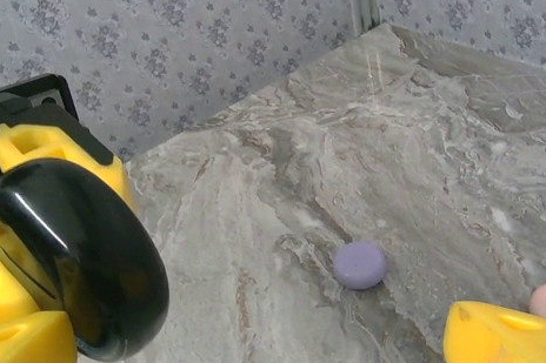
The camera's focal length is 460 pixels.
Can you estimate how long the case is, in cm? around 4.2 cm
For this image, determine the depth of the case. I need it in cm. around 8.1 cm
